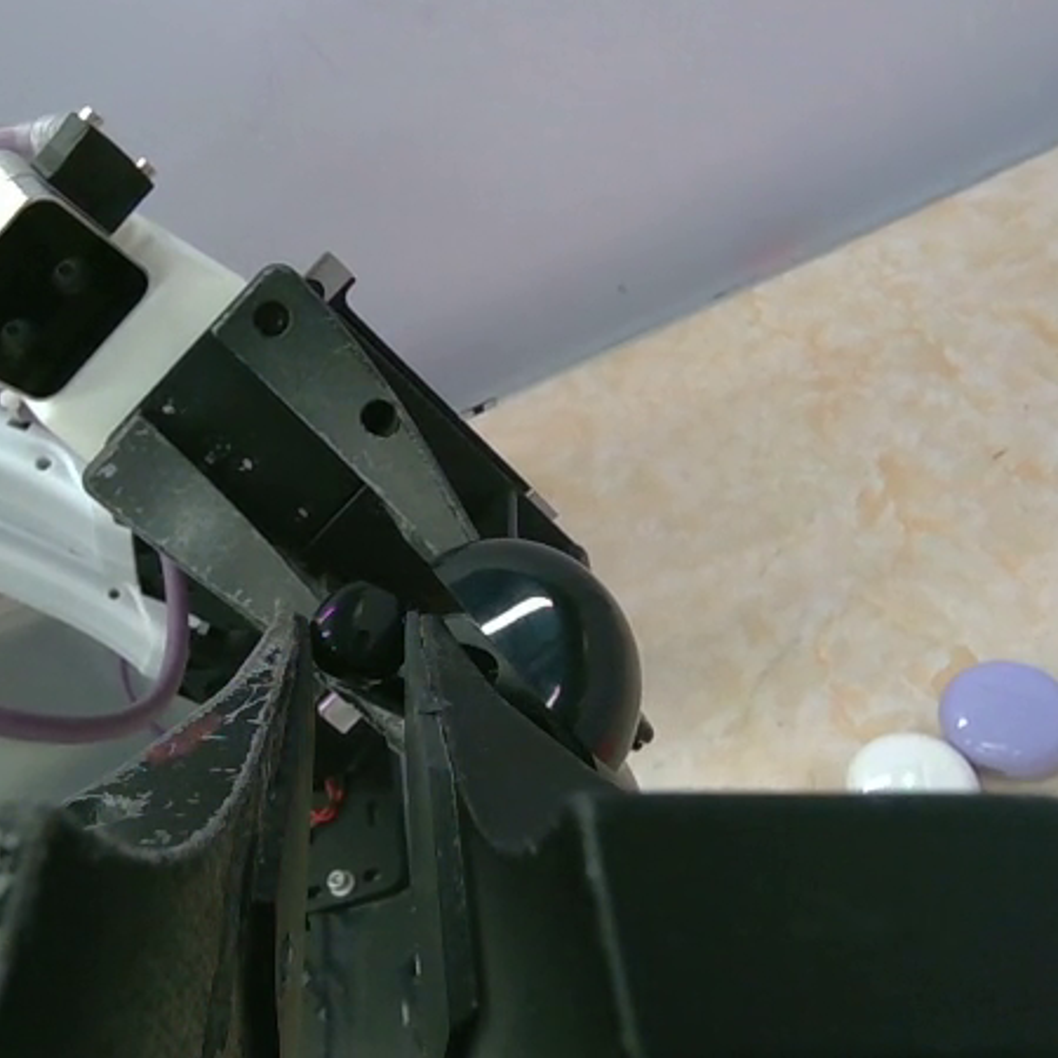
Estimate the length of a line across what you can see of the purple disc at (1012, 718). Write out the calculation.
Physical span ≈ 4.6 cm
Edge pixels: (1012, 664), (1012, 774)
Span in pixels = 774 - 664 = 110 px
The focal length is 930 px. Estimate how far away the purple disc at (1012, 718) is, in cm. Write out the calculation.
Distance from the camera = focal length × physical span / span in pixels = 930 × 4.6 / 110 = 38.9 cm
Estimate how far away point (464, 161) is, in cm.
63.1
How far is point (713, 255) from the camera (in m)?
0.695
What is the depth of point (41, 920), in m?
0.031
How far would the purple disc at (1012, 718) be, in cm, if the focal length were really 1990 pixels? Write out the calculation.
Distance from the camera = focal length × physical span / span in pixels = 1990 × 4.6 / 110 = 83.2 cm
